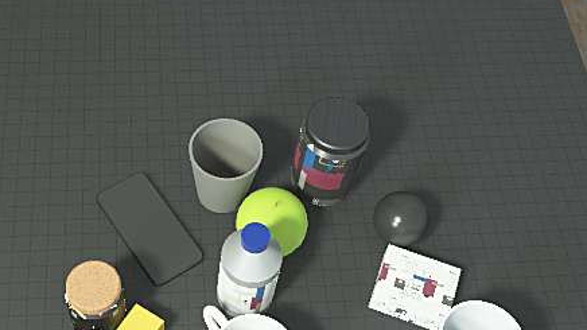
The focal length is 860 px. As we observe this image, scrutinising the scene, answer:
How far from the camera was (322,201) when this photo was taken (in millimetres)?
1056

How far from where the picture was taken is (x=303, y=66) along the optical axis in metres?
1.187

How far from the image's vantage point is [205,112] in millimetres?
1126

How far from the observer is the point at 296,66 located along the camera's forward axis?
1.186 metres

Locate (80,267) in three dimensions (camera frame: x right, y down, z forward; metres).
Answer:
(-0.223, 0.107, 0.881)

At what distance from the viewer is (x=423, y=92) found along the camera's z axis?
1188 mm

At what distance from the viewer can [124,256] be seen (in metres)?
1.001

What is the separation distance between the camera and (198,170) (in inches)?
37.98

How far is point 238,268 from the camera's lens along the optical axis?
88.9cm

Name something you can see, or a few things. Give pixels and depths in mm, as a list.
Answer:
- bottle (248, 271): 887 mm
- phone (150, 229): 1015 mm
